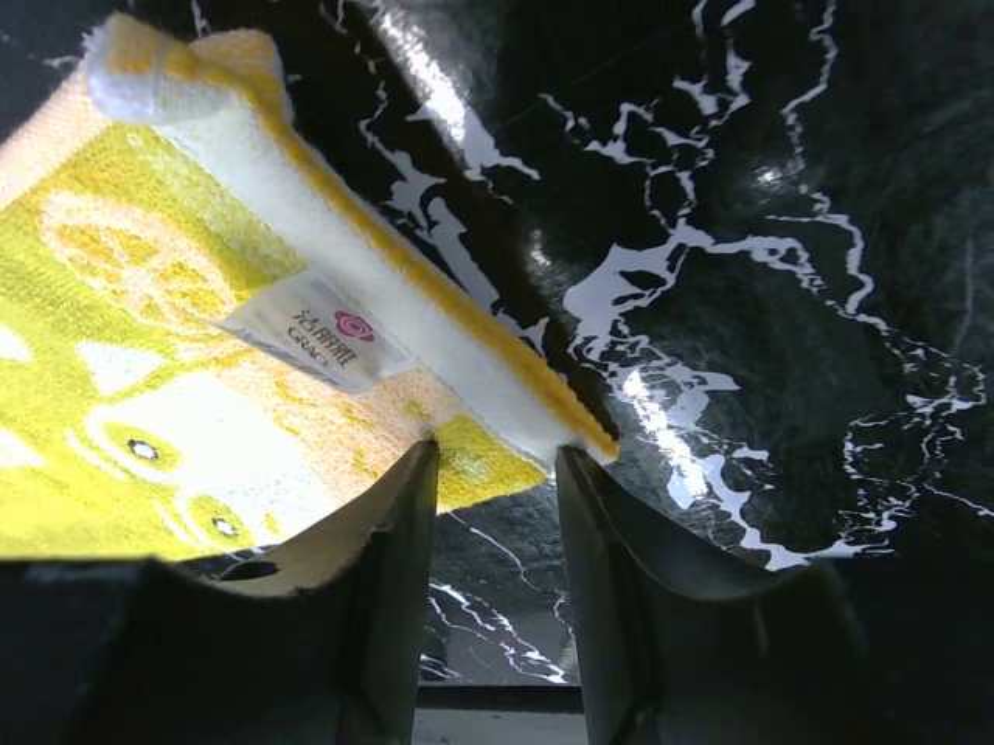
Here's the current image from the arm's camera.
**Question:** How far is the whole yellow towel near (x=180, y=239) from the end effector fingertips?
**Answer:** about 0.082m

